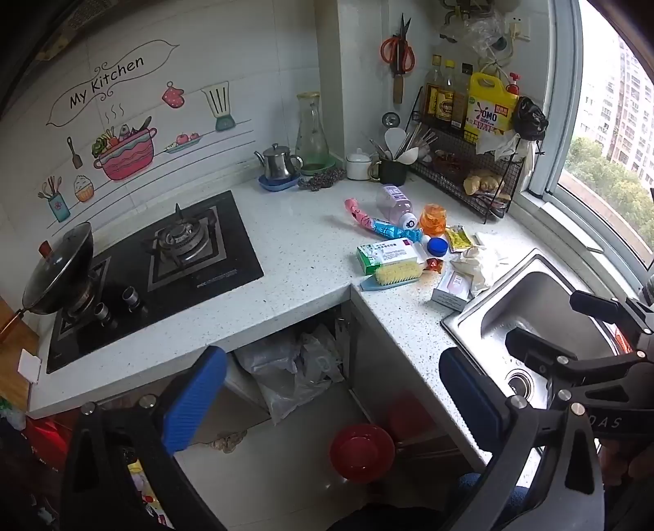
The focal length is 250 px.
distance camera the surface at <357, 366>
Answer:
61.6cm
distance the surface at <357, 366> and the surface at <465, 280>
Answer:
35.4cm
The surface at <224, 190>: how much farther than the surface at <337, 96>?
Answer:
13.5cm
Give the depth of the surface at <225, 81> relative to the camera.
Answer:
53.9cm
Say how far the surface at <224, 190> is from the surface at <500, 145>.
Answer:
80.3cm
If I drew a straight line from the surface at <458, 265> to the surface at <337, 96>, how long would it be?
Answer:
57.8cm
